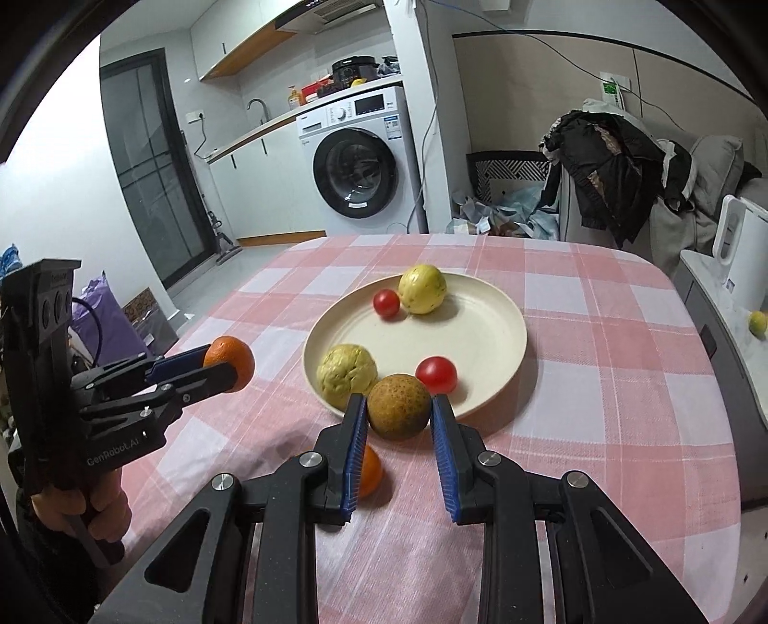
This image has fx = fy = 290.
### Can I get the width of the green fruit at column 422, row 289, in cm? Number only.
4.6

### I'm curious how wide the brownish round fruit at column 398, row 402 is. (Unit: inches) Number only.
1.0

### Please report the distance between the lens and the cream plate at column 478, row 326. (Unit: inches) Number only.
10.6

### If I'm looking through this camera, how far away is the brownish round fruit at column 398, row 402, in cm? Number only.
10.8

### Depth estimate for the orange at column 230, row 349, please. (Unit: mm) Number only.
168

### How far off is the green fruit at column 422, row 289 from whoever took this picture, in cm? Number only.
27.3

